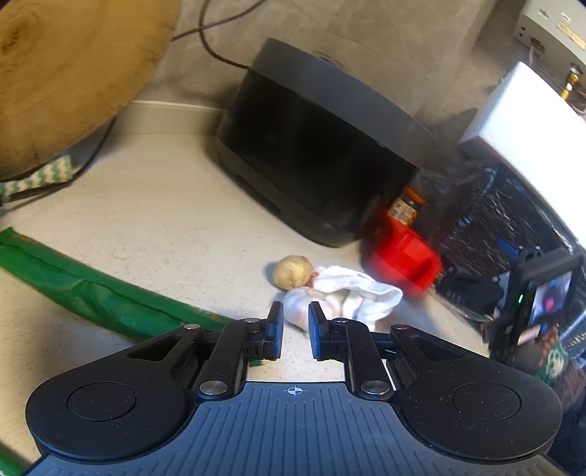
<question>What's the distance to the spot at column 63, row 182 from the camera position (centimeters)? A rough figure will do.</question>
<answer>about 23cm</answer>
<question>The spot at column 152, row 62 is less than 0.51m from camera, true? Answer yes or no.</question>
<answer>yes</answer>
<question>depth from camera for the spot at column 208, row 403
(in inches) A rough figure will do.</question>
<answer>about 2in</answer>
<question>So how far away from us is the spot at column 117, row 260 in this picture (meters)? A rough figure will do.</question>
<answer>about 0.21m</answer>
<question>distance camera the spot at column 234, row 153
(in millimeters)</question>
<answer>about 391mm</answer>
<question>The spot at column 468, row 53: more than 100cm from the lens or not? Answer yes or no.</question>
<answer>no</answer>
